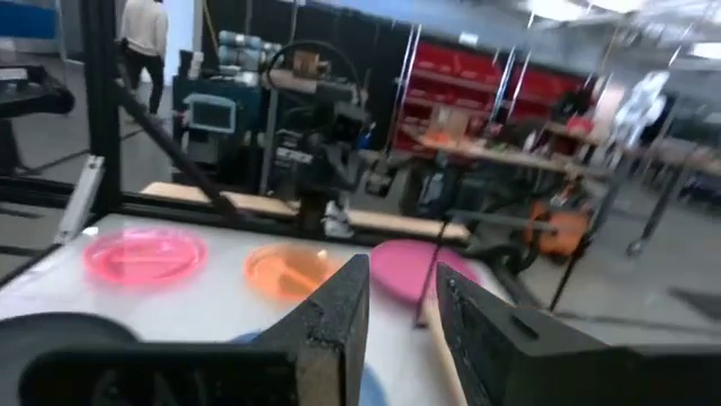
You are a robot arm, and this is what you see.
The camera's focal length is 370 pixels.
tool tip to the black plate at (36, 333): 420mm
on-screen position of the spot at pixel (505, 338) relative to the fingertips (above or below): below
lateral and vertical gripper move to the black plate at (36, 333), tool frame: left by 327mm, then down by 184mm
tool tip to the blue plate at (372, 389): 304mm
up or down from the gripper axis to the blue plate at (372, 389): down
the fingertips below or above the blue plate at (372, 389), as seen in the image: above
